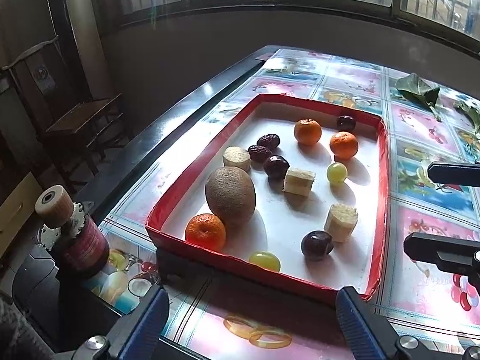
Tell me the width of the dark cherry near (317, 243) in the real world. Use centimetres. 2.8 cm
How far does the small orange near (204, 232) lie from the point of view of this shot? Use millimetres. 212 mm
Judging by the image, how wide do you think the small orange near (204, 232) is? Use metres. 0.034 m
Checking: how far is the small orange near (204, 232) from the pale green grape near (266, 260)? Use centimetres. 5.5 cm
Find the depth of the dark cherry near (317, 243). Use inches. 8.2 in
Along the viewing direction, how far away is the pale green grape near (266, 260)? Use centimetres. 20.6 cm
